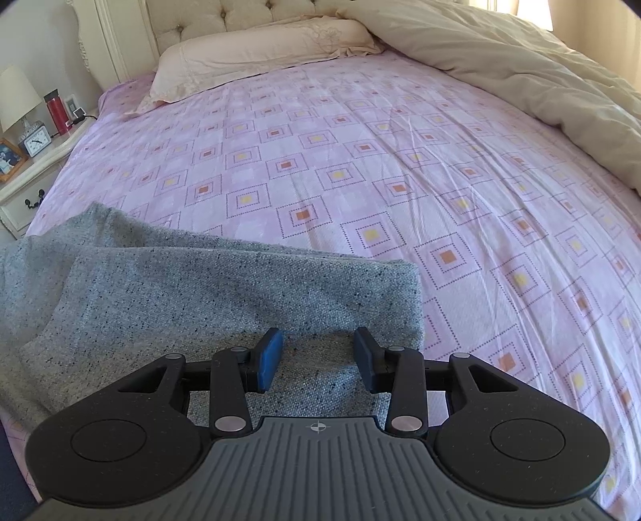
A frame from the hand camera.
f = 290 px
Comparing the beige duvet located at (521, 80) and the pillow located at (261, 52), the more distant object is the pillow.
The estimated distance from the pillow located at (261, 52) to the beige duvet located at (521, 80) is 58.5 cm.
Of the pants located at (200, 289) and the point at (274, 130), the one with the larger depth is the point at (274, 130).
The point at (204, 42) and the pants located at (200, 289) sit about 74.8 cm from each other.
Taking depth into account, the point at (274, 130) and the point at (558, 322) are 35.7 cm apart.
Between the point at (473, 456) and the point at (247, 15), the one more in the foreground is the point at (473, 456).
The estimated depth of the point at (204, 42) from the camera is 55.6 cm.
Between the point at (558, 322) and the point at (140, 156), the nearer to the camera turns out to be the point at (558, 322).
